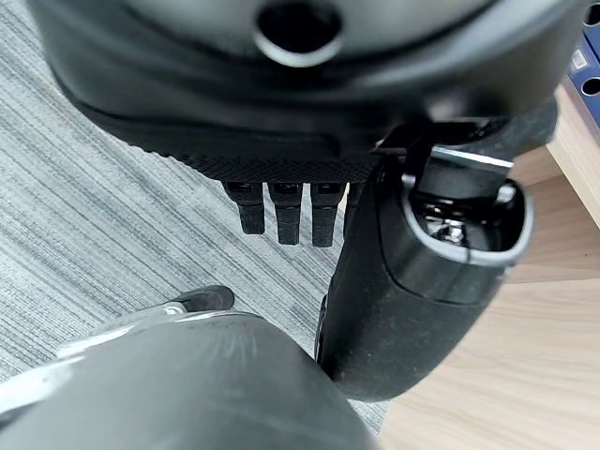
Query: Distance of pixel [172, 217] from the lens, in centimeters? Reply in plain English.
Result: Measured from the camera, pixel [172, 217] is 56 centimeters away.
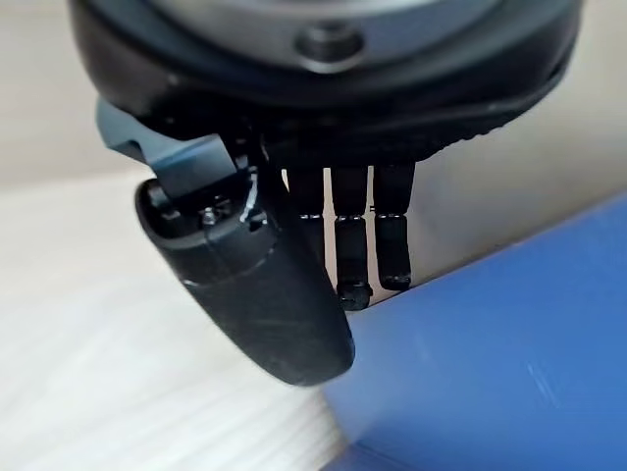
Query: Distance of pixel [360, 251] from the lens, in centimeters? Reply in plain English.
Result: Measured from the camera, pixel [360, 251] is 14 centimeters away.
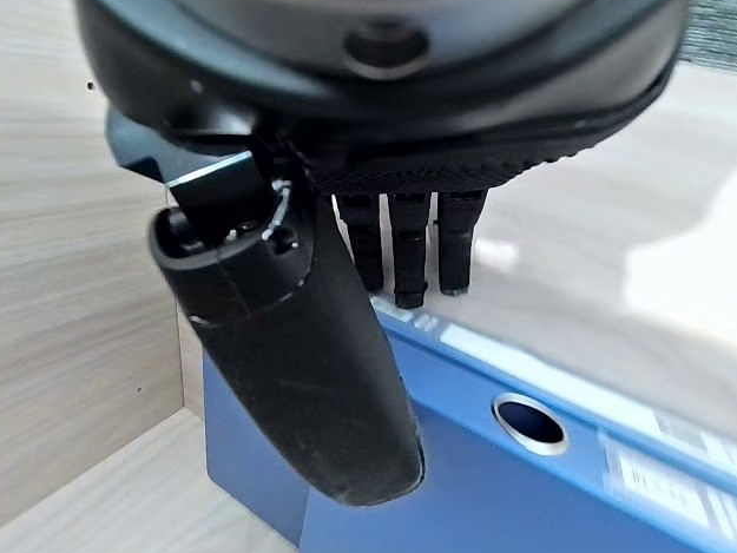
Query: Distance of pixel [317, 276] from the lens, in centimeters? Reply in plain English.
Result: Measured from the camera, pixel [317, 276] is 7 centimeters away.
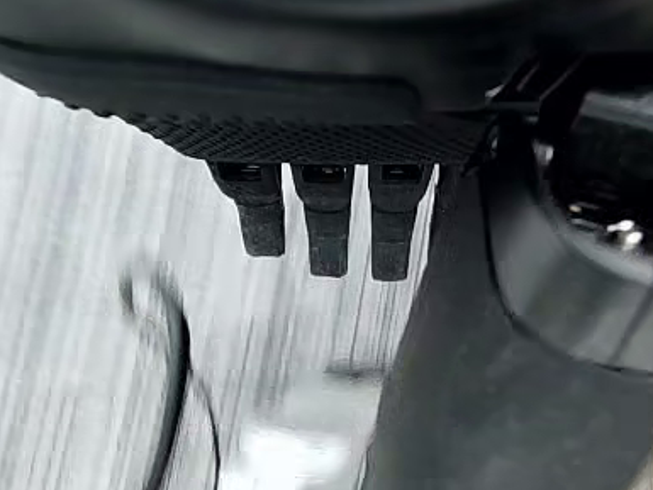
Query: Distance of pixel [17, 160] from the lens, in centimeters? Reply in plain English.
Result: Measured from the camera, pixel [17, 160] is 58 centimeters away.
